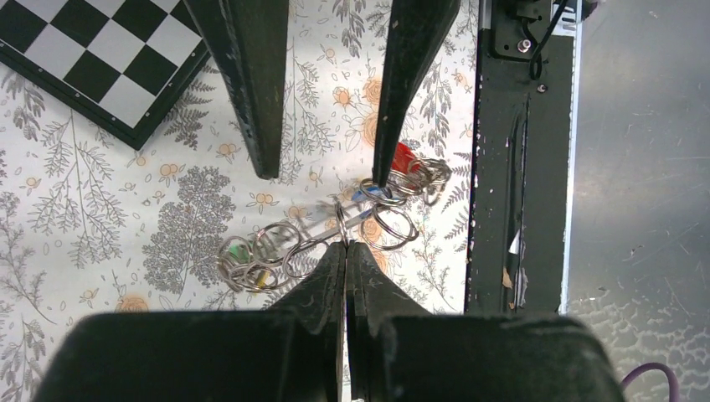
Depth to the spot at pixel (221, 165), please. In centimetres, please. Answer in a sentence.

The camera sees the spot at pixel (221, 165) at a depth of 36.4 centimetres.

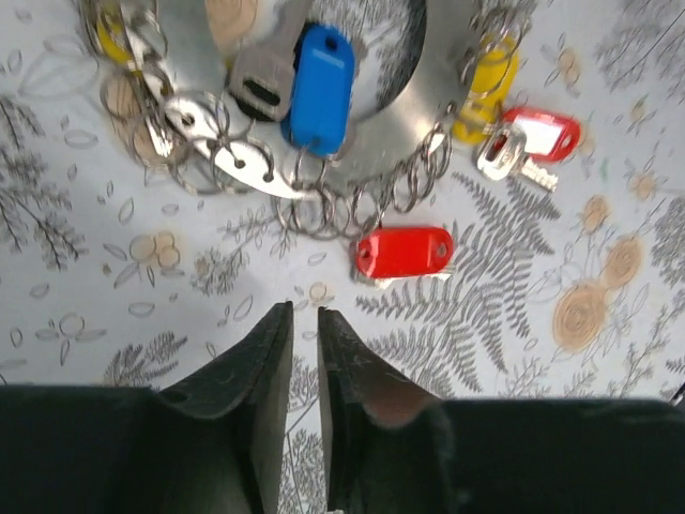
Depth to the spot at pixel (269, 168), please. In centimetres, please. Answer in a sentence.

The camera sees the spot at pixel (269, 168) at a depth of 16.9 centimetres.

